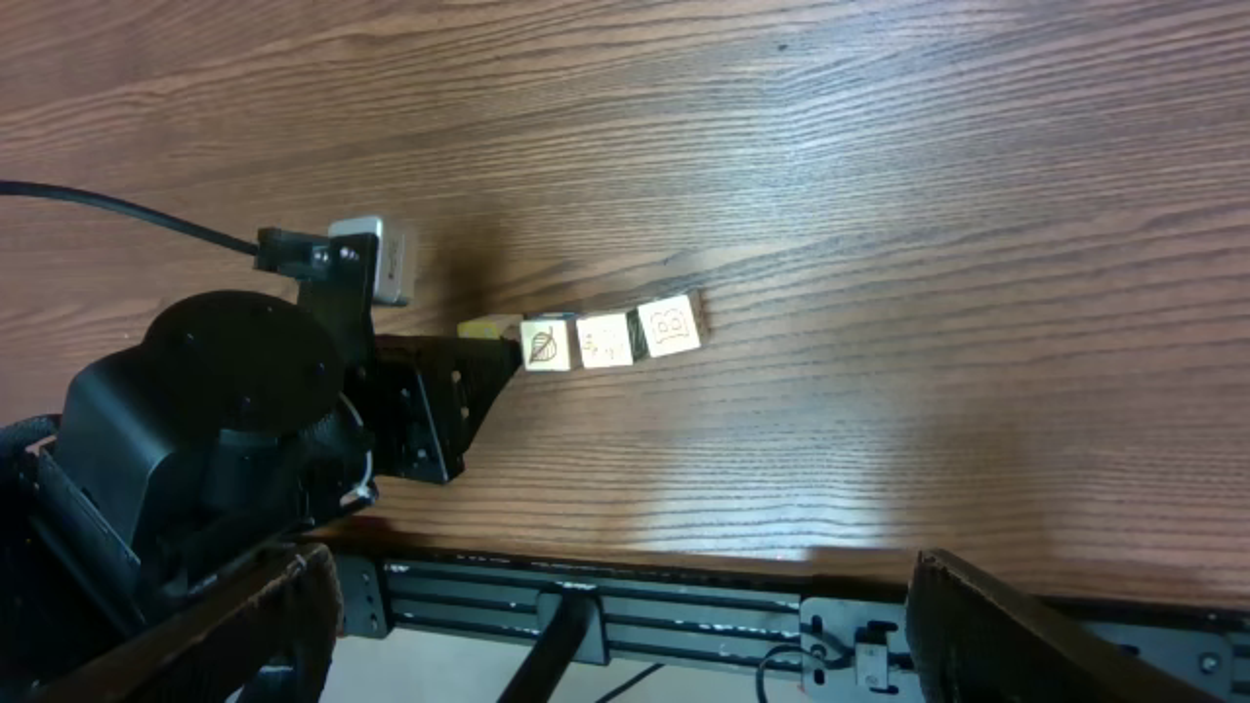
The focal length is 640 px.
How far is the block seen at (670,315) from me, looking through this camera? A rough figure will do. Write numbers in words.
Thirty-five centimetres.
width of the block seen at (670,315)? A rough figure will do. Write numbers in words.
Three centimetres.
